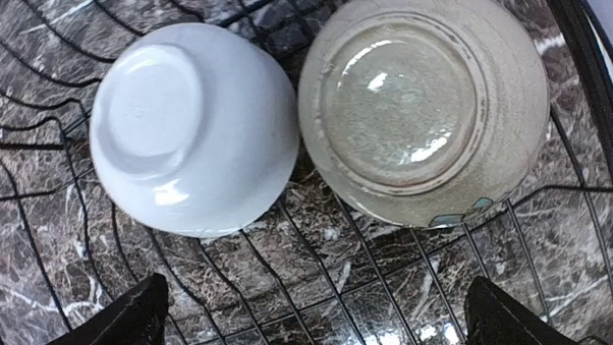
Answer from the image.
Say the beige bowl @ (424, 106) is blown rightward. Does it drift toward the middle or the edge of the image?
The edge

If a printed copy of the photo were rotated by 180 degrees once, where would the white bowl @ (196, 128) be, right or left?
Right

